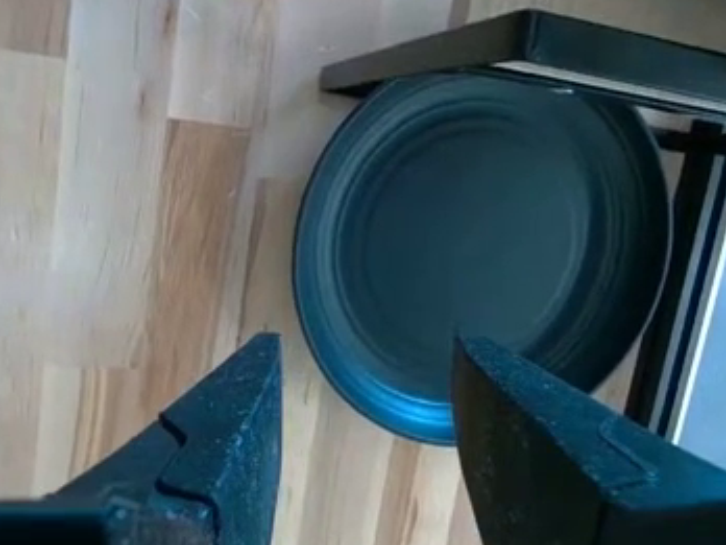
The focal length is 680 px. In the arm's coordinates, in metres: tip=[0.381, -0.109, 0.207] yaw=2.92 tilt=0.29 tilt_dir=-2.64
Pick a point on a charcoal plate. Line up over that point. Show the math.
Charcoal plate: pixel (482, 255)
Spot straight below the gripper: (228, 210)
Error right in the picture ≈ 0.130 m
Error up in the picture ≈ -0.026 m
Picture right, in the arm's axes = (cos(yaw), sin(yaw)) = (cos(2.92), sin(2.92)) = (-0.976, 0.220)
Picture up, in the arm's axes = (-sin(yaw), cos(yaw)) = (-0.220, -0.976)
Move = error right · picture right + error up · picture up = 0.130 · (-0.976, 0.220) + (-0.026) · (-0.220, -0.976) = (-0.121, 0.054) m
Target = tip + move = (0.381, -0.109) + (-0.121, 0.054) = (0.260, -0.055) m
Distance to move = √((-0.121)² + 0.054²) = 0.133 m
Lined up to begin with (within 0.02 m)? 0.133 ≥ 0.02, so no
